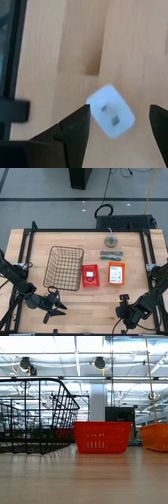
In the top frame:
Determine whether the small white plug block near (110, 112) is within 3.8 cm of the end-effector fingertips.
no
